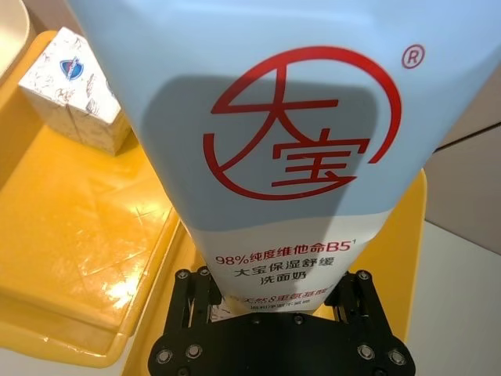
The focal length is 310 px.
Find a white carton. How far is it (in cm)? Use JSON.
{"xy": [65, 85], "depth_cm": 23.5}
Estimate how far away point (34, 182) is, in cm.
30.5
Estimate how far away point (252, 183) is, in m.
0.07
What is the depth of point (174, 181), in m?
0.07
